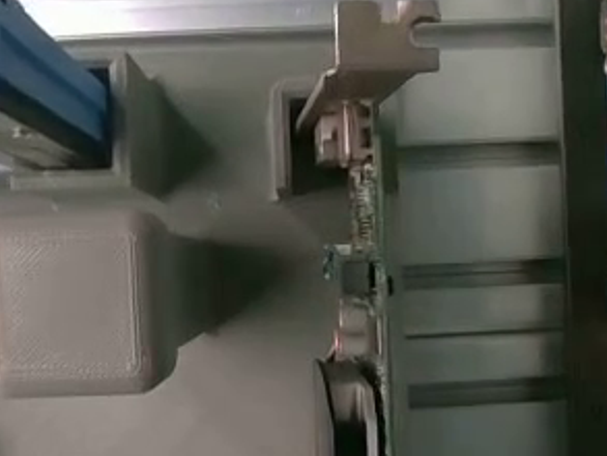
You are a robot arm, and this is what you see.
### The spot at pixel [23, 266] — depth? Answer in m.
0.127 m.

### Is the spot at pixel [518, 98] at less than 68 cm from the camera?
Yes.

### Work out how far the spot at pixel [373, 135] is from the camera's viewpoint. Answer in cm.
18.7 cm.

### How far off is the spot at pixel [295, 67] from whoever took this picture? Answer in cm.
27.4 cm.

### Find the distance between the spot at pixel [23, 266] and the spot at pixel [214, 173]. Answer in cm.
14.6 cm.

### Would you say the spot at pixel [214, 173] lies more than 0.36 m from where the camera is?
No.

